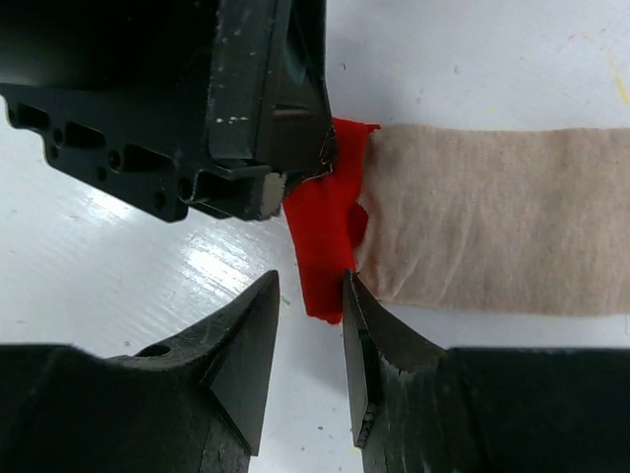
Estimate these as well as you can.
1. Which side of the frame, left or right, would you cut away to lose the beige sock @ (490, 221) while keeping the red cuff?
Right.
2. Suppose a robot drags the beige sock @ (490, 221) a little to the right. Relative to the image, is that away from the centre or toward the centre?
Away from the centre.
